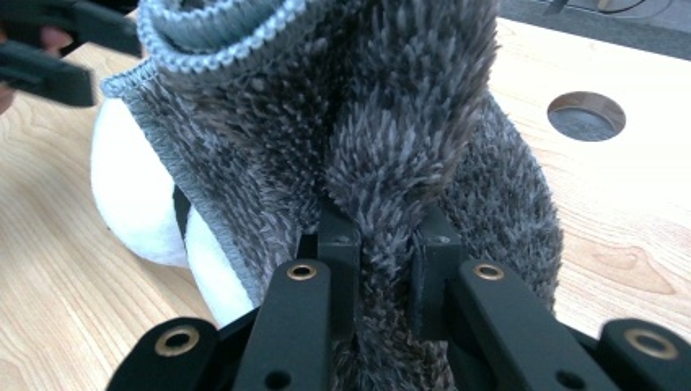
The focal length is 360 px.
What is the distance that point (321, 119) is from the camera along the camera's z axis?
81 mm

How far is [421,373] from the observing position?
9.5cm

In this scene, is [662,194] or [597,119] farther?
[597,119]

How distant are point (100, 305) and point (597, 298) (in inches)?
12.39

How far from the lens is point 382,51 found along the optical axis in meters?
0.069

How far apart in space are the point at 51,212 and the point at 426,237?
0.356 meters

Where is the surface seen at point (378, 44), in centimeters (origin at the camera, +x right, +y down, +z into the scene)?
(0.7, -2.9, 6.8)

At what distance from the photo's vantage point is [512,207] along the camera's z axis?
0.105 meters

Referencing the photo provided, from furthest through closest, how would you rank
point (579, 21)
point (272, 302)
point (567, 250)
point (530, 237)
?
point (579, 21) → point (567, 250) → point (530, 237) → point (272, 302)

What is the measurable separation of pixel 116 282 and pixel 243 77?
0.250 m

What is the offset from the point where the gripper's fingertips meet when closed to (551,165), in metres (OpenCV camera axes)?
(0.132, -0.027, 0.127)

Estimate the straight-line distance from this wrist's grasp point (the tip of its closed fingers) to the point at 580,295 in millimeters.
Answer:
153

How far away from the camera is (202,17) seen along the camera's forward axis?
66 millimetres

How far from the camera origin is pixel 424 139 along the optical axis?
2.92 inches

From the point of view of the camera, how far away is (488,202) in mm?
105

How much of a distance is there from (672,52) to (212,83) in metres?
1.520

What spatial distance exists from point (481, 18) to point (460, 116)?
1.8 centimetres

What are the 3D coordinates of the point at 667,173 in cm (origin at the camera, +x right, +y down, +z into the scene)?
(20.2, -1.4, 22.1)

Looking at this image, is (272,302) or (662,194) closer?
(272,302)

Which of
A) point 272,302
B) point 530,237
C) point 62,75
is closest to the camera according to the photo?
point 272,302

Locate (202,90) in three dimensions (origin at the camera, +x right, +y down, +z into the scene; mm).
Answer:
(-28, -21, 70)

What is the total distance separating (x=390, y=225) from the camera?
0.265 ft

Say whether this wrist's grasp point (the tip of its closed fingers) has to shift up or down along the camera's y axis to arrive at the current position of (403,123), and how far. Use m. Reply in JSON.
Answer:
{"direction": "up", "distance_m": 0.022}

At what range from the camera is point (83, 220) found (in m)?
0.294

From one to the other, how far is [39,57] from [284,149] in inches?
6.92

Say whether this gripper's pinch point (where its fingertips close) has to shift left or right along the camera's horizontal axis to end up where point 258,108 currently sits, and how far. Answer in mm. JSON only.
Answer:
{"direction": "left", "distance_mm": 27}

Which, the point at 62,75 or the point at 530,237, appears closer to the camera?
the point at 530,237
